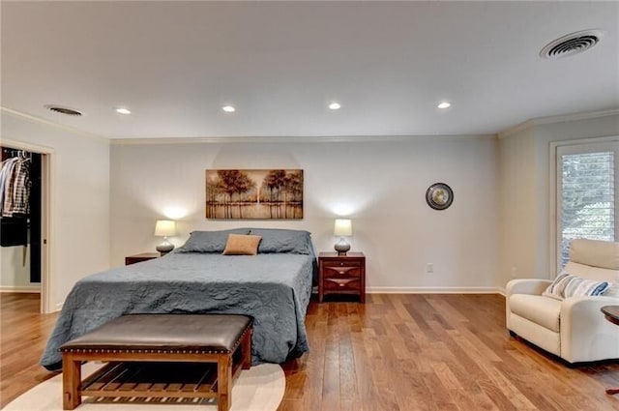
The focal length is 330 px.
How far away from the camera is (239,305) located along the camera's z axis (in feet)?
8.49

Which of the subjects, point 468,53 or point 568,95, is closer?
point 468,53

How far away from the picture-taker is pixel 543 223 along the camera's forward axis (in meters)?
4.00

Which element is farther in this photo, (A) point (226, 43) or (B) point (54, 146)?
(B) point (54, 146)

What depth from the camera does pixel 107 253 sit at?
509 centimetres

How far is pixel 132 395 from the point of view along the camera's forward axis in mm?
2020

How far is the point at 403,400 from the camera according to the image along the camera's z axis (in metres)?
2.14

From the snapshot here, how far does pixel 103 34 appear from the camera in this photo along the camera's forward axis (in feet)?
6.66

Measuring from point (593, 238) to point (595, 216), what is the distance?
0.25m

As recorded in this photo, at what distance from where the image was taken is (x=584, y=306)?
254 cm

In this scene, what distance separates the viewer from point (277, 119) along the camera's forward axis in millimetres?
3945

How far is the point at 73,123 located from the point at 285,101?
112 inches

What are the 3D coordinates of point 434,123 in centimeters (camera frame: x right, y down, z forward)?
(159, -105, 417)

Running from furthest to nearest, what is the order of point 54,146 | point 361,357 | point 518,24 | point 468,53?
point 54,146 > point 361,357 > point 468,53 > point 518,24

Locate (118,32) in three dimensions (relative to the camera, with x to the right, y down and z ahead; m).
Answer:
(-1.17, -1.06, 2.01)

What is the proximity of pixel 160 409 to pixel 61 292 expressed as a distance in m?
3.13

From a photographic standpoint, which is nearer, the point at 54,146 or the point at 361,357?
the point at 361,357

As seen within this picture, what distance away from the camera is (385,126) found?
4.31 m

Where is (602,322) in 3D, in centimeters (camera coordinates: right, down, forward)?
(229, 92, 256)

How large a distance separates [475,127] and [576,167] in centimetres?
122

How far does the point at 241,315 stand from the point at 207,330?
41 cm

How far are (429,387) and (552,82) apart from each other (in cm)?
269

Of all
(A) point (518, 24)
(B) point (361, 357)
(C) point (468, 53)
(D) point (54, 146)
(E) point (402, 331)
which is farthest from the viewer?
(D) point (54, 146)
